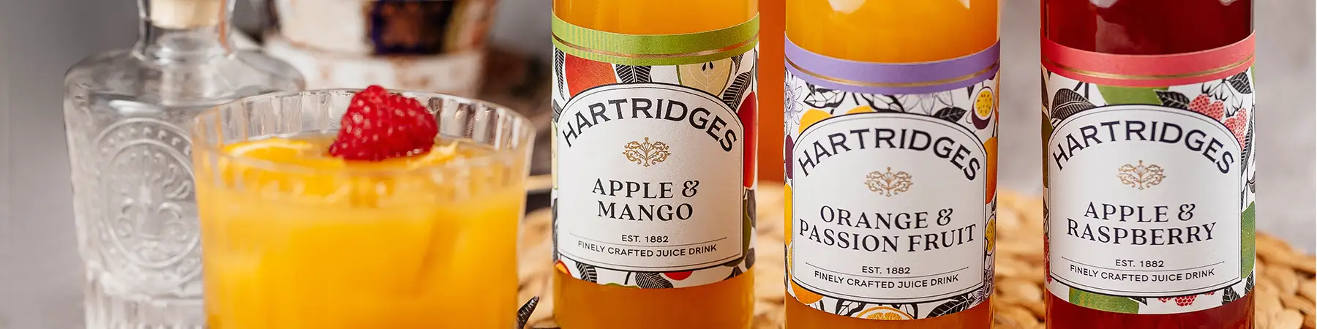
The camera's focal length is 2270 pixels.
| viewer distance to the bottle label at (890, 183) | 632 millimetres. |
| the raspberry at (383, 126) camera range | 625 millimetres. |
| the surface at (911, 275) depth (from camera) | 645 millimetres. |
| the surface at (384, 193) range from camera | 616 millimetres. |
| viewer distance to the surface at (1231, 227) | 650 millimetres. |
